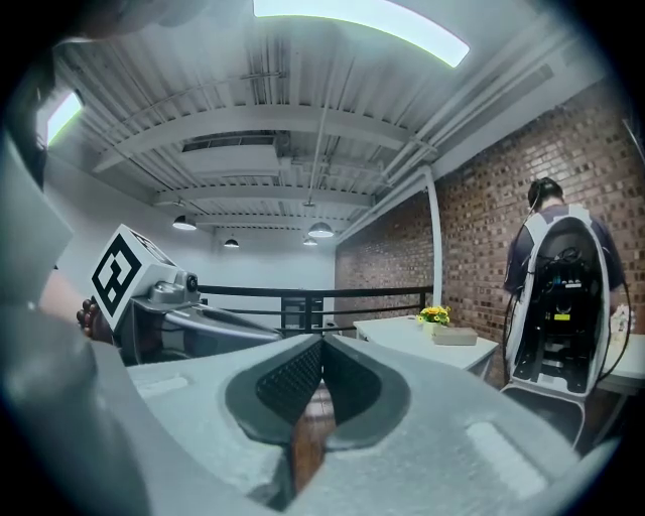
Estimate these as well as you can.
(1) What distance separates the box at (455, 338) from the camera (metres)?
Solution: 0.61
(2) Distance of pixel (432, 162) from the lens (metres)?
Solution: 1.64
(3) How far does pixel (213, 296) sit from the box at (455, 338) (metres)?
Solution: 6.10
(4) Is it pixel (318, 179) or pixel (201, 243) that's farther from the camera?
Solution: pixel (201, 243)
(5) Is it more than 3.8 metres from the camera to pixel (292, 162)?
Solution: No.
(6) Estimate the depth separation of pixel (357, 212) relative to pixel (344, 170). Report lengths in metres.
Solution: 1.93
(7) What distance separates pixel (213, 296) from the camera (metres)?
Solution: 4.58
(8) How far would I have to move to get from pixel (318, 179) to pixel (357, 212) in a straight line (metres)?
Solution: 1.92
